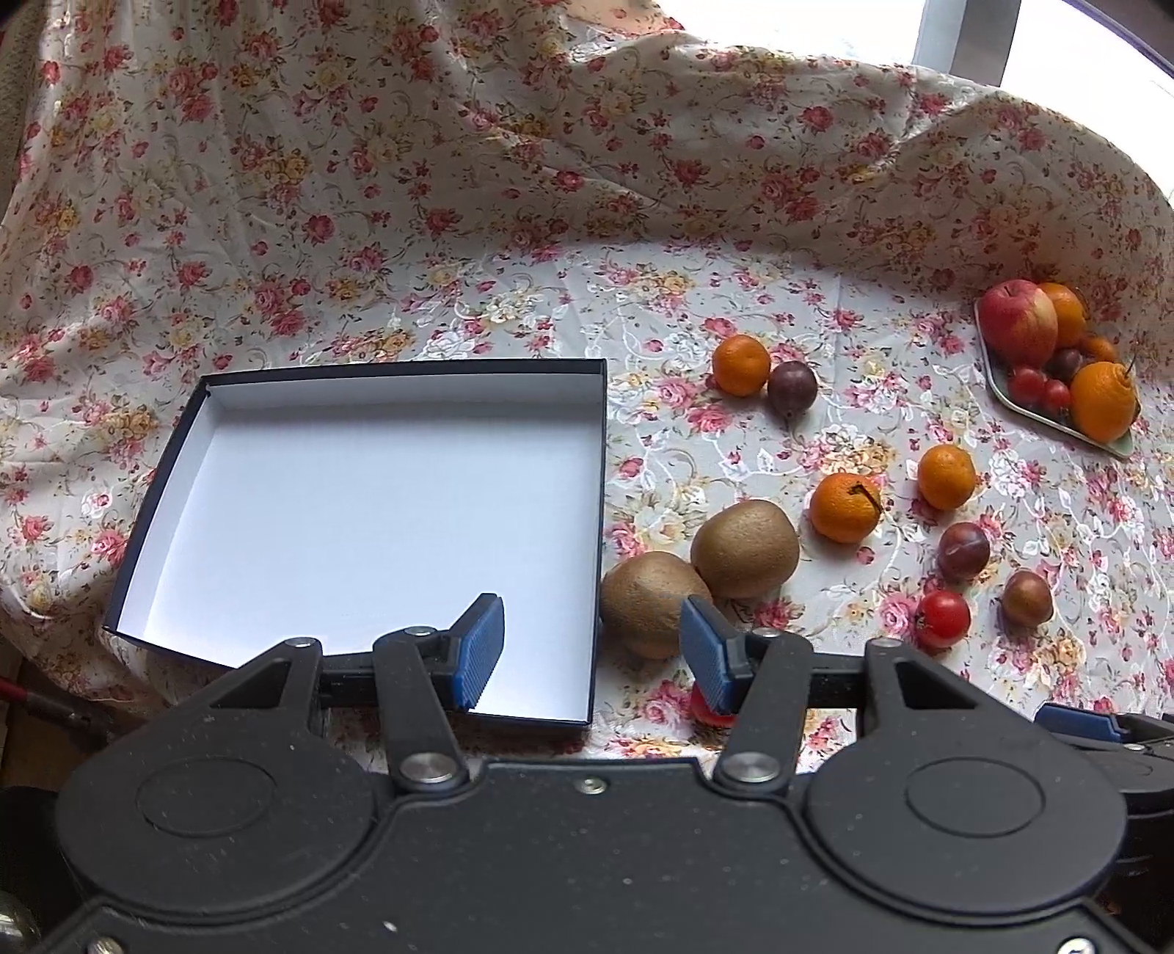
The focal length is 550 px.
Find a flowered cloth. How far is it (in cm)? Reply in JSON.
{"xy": [242, 187], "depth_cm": 34.0}
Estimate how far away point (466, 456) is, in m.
0.336
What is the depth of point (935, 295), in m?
0.412
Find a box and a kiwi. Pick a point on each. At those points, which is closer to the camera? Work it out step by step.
Box: at (340, 505), depth ≈ 32.3 cm
Kiwi: at (743, 551), depth ≈ 25.8 cm
Comparison: 25.8 < 32.3
Closer: kiwi
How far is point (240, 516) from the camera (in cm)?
32.1
